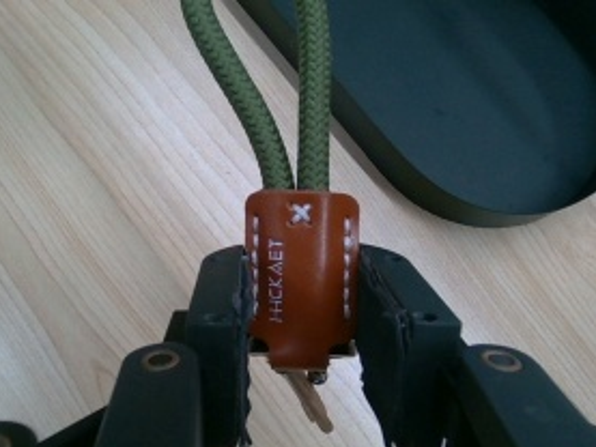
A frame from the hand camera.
I'd like the distance from the camera to the orange-brown tag at (302, 220). Report lengths in inches.
Answer:
approx. 3.7 inches
I'm curious how long the orange-brown tag at (302, 220) is. Report lengths in inches.
Answer:
approx. 1.4 inches
Looking at the orange-brown tag at (302, 220), how wide is it? Report lengths in inches.
Answer:
approx. 0.8 inches
What's the distance to the dark oval tray at (491, 91) from the camera position? Report lengths in inches.
Answer:
approx. 10.7 inches
